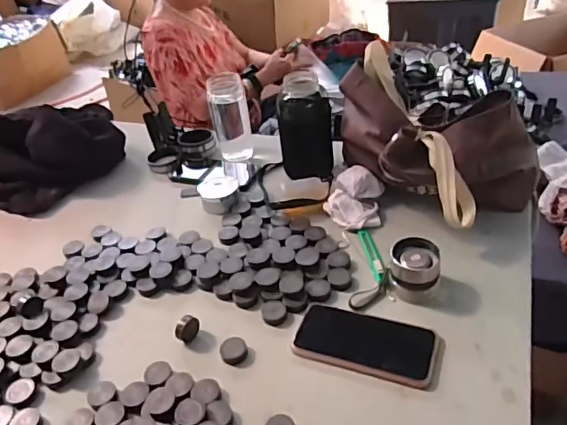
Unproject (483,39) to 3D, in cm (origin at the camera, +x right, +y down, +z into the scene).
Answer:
(84.0, -72.7, 212.8)

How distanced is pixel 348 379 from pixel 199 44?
1.23 m

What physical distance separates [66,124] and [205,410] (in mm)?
608

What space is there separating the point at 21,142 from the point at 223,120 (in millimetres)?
377

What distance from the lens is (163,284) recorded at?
2.365 feet

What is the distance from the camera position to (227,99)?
2.954ft

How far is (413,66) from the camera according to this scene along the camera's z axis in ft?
4.10

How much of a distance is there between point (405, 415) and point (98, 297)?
43.6cm

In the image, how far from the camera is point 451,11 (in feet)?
7.79

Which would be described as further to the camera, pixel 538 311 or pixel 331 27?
pixel 331 27

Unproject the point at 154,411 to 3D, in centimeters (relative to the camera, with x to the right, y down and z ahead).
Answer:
(-14.2, 21.8, 55.5)

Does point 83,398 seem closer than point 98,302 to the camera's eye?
Yes

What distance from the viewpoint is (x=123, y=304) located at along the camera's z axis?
0.71 meters

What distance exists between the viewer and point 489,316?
63.2cm

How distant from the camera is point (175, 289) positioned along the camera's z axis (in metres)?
0.72

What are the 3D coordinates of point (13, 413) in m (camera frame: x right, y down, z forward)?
(-0.311, 0.232, 0.582)

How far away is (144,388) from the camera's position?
59.1 cm

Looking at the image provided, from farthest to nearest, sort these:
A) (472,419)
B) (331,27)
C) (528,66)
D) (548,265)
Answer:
(331,27) → (528,66) → (548,265) → (472,419)

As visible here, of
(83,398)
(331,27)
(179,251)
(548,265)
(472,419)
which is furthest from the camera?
(331,27)

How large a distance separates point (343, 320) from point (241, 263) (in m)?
0.17

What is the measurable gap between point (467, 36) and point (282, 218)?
201.6 centimetres

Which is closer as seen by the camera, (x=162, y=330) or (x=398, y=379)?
(x=398, y=379)

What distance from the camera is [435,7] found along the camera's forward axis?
2373mm
